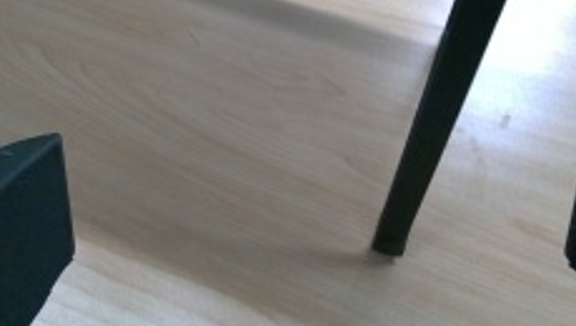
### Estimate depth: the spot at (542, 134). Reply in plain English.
Around 32.5 centimetres.

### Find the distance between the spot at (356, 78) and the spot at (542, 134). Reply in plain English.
It comes to 11.4 centimetres.

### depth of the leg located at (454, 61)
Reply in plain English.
Roughly 17.6 centimetres.

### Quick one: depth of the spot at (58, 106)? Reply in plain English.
Maybe 30.5 centimetres.

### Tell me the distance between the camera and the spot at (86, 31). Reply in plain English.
Its depth is about 34.9 centimetres.

